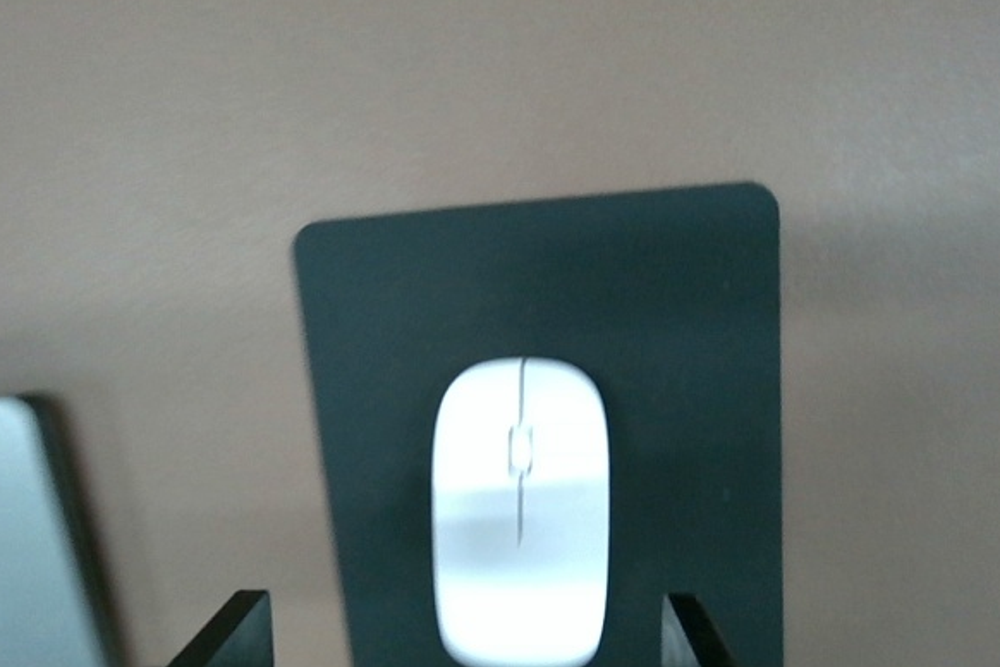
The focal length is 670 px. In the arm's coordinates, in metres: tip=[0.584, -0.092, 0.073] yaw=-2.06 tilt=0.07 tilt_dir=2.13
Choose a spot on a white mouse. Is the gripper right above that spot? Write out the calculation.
White mouse: pixel (519, 511)
Where the gripper would land: (482, 548)
Gap right in the image ~ 0.012 m
Gap up in the image ~ 0.013 m
Image right, in the arm's axes = (cos(yaw), sin(yaw)) = (cos(-2.06), sin(-2.06)) = (-0.470, -0.883)
Image up, in the arm's axes = (-sin(yaw), cos(yaw)) = (0.883, -0.470)
Move = gap right * image right + gap up * image up = 0.012 * (-0.470, -0.883) + 0.013 * (0.883, -0.470) = (0.006, -0.017) m
Target = tip + move = (0.584, -0.092) + (0.006, -0.017) = (0.590, -0.109) m
Distance to move = sqrt(0.006**2 + (-0.017)**2) = 0.018 m
Lined up (within 0.02 m)? 0.018 < 0.02, so yes
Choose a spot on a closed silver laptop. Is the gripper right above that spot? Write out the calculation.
Closed silver laptop: pixel (14, 542)
Where the gripper would land: (482, 548)
Gap right in the image ~ -0.171 m
Gap up in the image ~ -0.005 m
Image right, in the arm's axes = (cos(yaw), sin(yaw)) = (cos(-2.06), sin(-2.06)) = (-0.470, -0.883)
Image up, in the arm's axes = (-sin(yaw), cos(yaw)) = (0.883, -0.470)
Move = gap right * image right + gap up * image up = -0.171 * (-0.470, -0.883) + (-0.005) * (0.883, -0.470) = (0.076, 0.153) m
Target = tip + move = (0.584, -0.092) + (0.076, 0.153) = (0.660, 0.061) m
Distance to move = sqrt(0.076**2 + 0.153**2) = 0.171 m
Lined up (within 0.02 m)? 0.171 >= 0.02, so no
